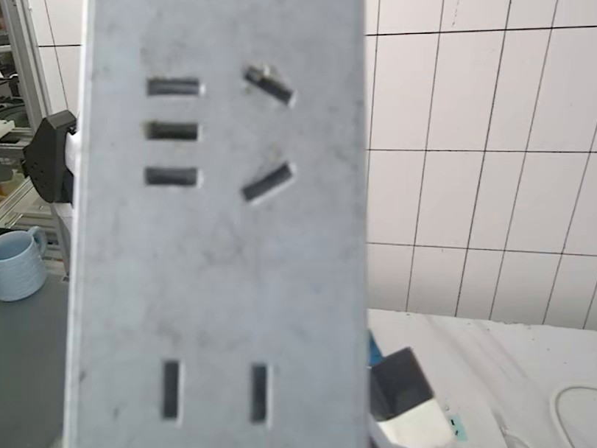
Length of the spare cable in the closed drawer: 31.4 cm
Q1. Work out how far the pale grey-blue power strip at 219,176 is from the camera's viewpoint. A rough figure will do.
A1. Approx. 3 inches.

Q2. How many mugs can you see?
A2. There is one mug in view.

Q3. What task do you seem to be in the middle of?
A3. Possibly handling a power strip

Q4. Tell me the distance from the viewpoint to point 145,141. A rough figure will do.
A4. Approx. 3 inches.

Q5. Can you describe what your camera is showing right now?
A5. A grey power strip with socket slots fills much of the view, with a light blue mug on a dark surface to the left and a white tiled wall behind.

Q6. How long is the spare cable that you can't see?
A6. 31.4 cm

